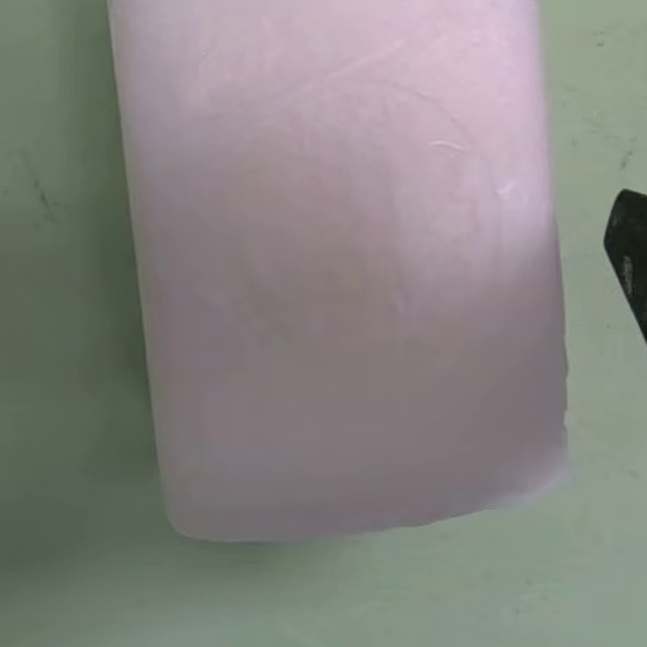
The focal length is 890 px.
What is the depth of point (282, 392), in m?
0.12
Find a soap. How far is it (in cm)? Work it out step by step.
Location: (327, 37)
Edges: (135, 246), (553, 204)
Size in pixels = √((553 − 135)² + (246 − 204)²) = 420 px
Actual size ≈ 5.8 cm
Depth = focal length × actual size ÷ size in pixels = 890 × 5.8 ÷ 420 = 12.3 cm
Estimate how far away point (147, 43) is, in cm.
12.0
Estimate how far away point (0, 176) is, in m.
0.15
